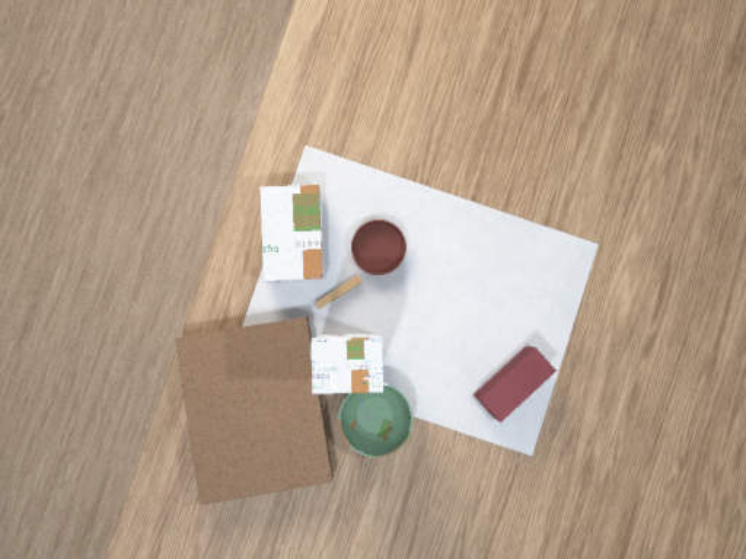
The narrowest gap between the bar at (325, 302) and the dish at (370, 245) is 0.9 centimetres.
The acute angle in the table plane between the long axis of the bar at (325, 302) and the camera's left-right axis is 33 deg.
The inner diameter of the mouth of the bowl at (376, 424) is 8.7 centimetres.
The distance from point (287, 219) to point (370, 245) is 11.6 centimetres.
